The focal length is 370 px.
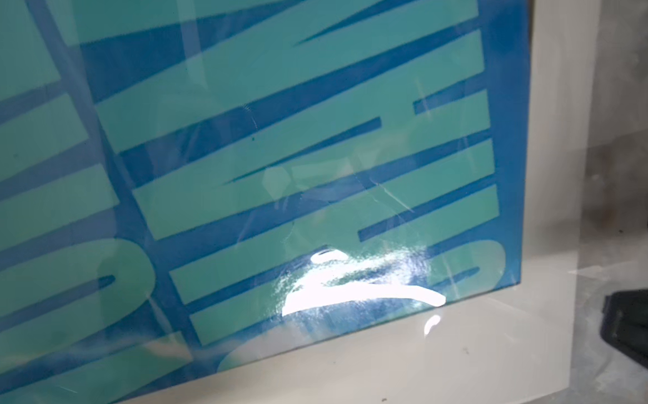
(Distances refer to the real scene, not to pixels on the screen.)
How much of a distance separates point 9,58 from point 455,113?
11.8 centimetres

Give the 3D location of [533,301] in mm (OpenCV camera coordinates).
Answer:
(79, 37, 149)

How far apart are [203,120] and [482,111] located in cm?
8.4

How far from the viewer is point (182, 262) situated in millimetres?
102

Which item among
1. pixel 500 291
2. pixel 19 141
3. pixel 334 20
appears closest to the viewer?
pixel 19 141

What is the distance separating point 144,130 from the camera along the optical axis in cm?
9.4

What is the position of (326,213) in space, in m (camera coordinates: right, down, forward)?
(0.000, 0.004, 0.114)

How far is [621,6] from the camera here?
13.8 centimetres

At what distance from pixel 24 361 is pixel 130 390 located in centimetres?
3.0

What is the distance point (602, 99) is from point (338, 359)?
121mm

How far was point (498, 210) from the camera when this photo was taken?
135 mm

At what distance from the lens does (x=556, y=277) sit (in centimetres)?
15.1

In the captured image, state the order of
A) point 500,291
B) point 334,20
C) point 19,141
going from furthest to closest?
point 500,291 → point 334,20 → point 19,141

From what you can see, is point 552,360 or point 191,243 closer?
point 191,243

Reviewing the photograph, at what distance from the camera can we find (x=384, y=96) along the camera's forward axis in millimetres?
114

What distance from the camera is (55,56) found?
86mm

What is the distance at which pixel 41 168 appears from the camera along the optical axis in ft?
0.287

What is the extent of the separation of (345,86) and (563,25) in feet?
0.238

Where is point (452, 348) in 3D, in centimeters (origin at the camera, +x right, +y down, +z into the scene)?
(4.8, 5.3, 14.1)

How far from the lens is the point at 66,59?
0.087 meters
